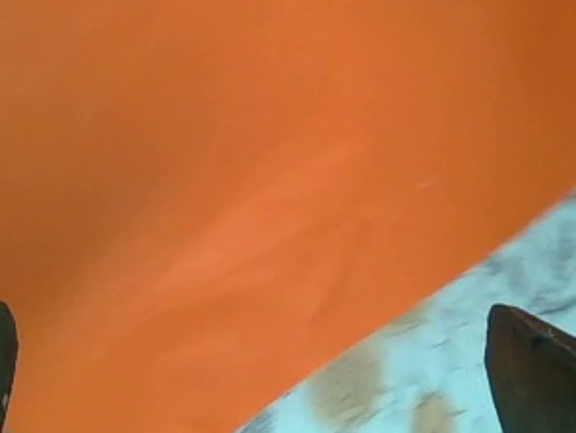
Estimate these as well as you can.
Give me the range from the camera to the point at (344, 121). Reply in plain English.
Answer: The point at (344, 121) is at a depth of 267 mm.
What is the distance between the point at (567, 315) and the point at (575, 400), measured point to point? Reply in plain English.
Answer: Between the point at (567, 315) and the point at (575, 400), the distance is 214 mm.
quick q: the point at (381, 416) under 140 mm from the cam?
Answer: No.
